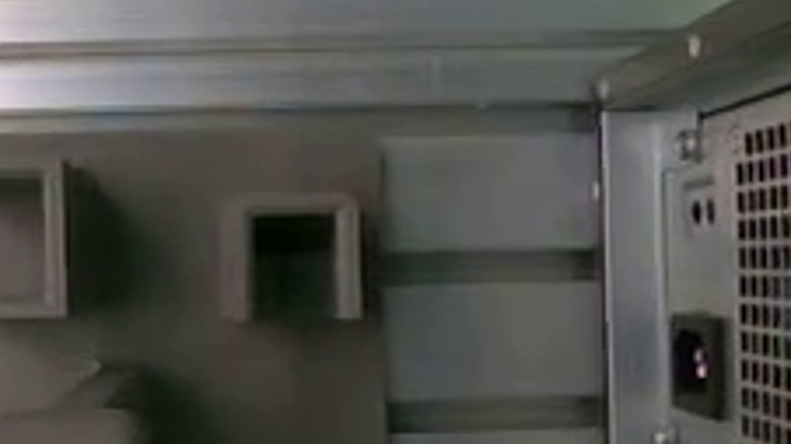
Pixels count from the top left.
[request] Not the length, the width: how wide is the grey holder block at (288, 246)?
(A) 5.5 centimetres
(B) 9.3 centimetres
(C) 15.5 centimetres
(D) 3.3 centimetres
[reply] (D)
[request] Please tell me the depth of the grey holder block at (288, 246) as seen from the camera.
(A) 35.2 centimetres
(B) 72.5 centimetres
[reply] (A)
